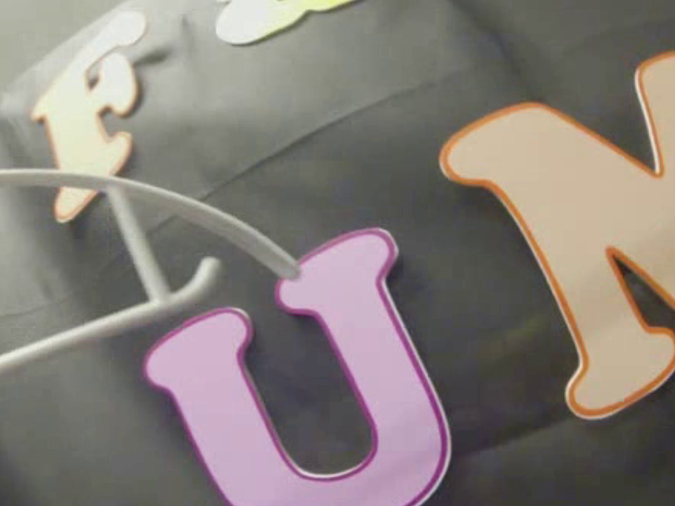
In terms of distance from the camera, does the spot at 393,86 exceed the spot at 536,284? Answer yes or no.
yes
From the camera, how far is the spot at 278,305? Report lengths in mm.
474
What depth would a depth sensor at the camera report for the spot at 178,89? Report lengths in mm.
601
